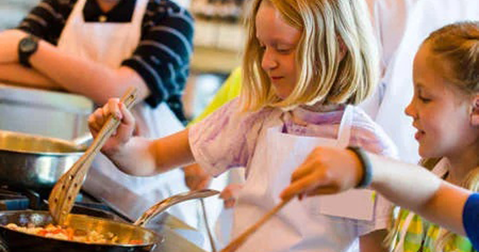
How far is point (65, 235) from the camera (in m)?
2.449
